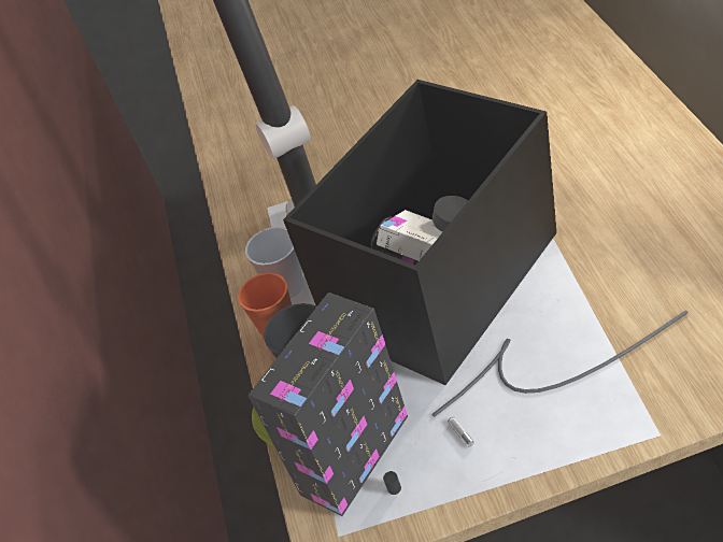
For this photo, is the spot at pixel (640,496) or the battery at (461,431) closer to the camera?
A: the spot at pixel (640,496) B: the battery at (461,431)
B: the battery at (461,431)
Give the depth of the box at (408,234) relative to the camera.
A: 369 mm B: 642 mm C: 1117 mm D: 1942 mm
C: 1117 mm
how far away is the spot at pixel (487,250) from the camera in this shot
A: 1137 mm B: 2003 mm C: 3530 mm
A: 1137 mm
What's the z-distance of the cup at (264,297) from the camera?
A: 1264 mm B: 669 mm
A: 1264 mm
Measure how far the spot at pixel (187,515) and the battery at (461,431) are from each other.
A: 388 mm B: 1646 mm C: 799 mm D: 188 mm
C: 799 mm
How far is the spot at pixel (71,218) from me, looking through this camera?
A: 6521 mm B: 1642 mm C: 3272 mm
B: 1642 mm
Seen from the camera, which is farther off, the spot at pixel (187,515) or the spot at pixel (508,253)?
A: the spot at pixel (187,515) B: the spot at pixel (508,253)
A: the spot at pixel (187,515)
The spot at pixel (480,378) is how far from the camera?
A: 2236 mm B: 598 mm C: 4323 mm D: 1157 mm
D: 1157 mm
